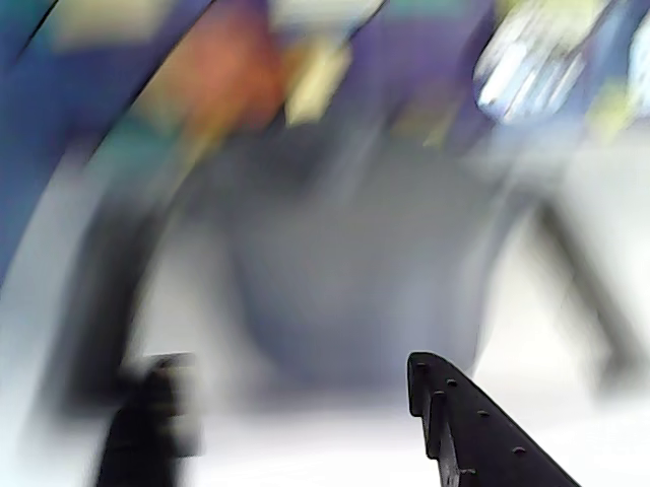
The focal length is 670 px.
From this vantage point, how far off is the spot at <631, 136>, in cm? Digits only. 37
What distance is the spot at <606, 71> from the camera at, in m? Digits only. 0.37
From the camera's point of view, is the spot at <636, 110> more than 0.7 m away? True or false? False.
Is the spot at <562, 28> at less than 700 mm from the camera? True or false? True.
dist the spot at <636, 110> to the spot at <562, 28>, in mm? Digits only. 65
